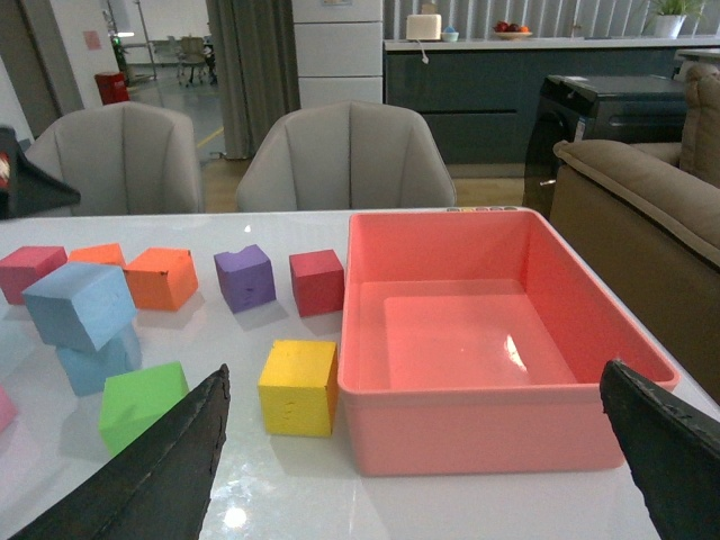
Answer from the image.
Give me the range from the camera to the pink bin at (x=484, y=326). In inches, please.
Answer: Maybe 21.3 inches.
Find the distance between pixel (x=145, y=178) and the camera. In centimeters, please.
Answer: Estimated at 105.5 centimeters.
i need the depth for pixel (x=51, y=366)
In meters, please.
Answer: Roughly 0.499 meters from the viewpoint.
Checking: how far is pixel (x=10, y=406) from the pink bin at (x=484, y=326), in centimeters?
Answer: Best guess: 50.2 centimeters.
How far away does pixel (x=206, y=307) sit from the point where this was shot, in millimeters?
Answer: Somewhere near 596 millimeters.
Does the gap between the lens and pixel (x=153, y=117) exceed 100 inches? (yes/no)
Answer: No.
